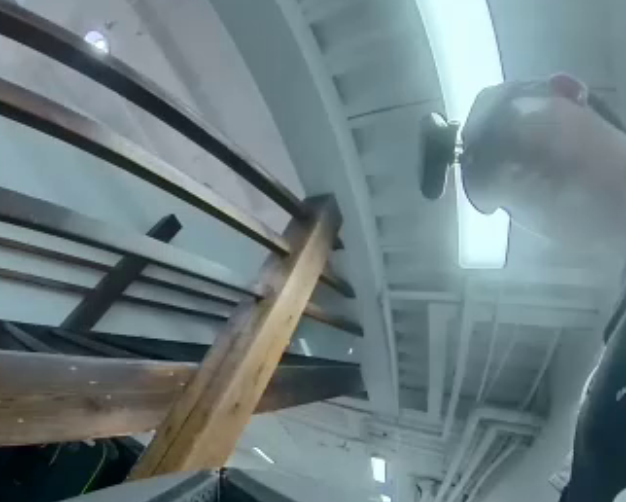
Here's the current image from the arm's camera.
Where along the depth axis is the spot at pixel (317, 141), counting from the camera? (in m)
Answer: 1.40 metres
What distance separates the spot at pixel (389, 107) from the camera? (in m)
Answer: 1.46 metres
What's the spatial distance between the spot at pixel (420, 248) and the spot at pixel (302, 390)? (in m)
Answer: 1.09 metres
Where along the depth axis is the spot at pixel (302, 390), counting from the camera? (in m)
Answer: 1.34 metres
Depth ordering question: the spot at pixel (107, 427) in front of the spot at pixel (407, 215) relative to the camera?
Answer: yes
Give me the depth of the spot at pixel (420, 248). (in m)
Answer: 1.84 metres
